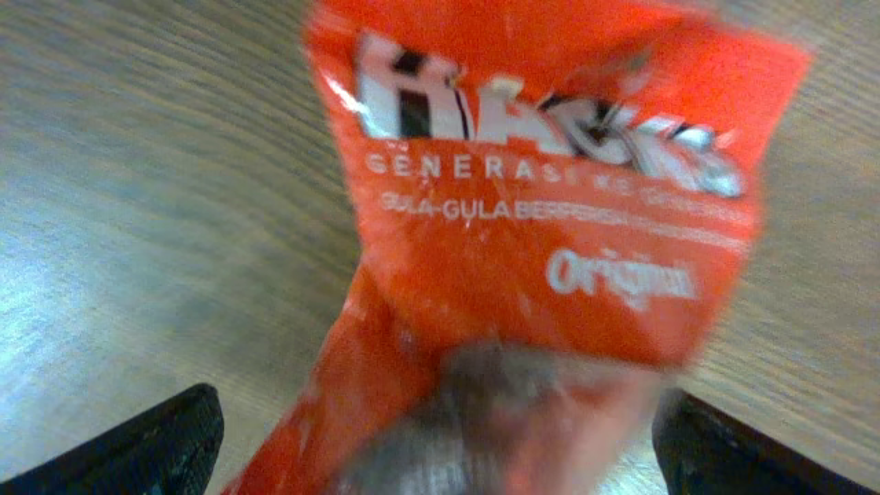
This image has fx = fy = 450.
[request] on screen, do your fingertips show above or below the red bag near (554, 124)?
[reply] below
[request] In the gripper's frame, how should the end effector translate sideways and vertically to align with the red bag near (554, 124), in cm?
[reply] 3.1 cm to the right, then 5.2 cm up
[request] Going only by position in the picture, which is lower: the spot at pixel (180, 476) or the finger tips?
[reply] the spot at pixel (180, 476)
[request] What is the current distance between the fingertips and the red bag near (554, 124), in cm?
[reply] 7.7 cm
